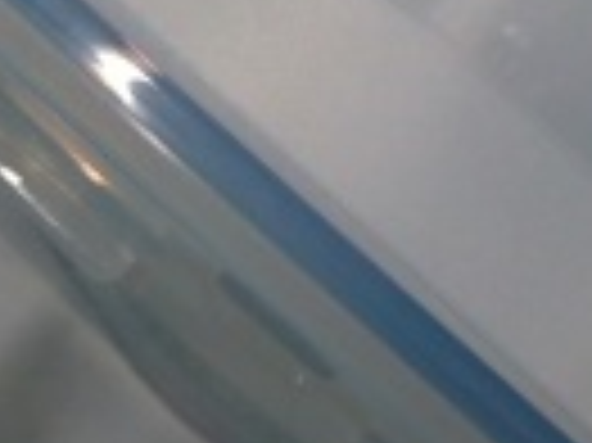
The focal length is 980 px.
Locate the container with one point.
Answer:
[431, 29]

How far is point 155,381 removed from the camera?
0.141m

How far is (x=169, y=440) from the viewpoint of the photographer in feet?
0.456

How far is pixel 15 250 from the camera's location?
0.458 ft

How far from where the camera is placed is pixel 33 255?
140 mm

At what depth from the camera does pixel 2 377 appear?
13.6cm
